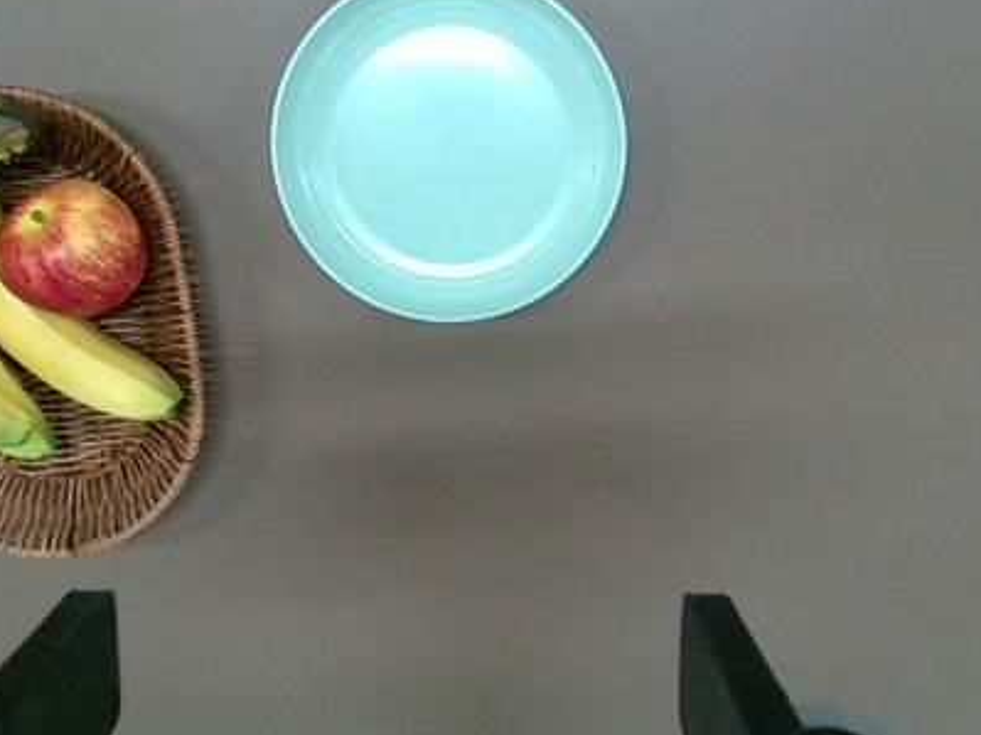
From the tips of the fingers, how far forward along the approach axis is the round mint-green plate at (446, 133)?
roughly 39.6 cm
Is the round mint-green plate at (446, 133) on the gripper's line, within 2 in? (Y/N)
N
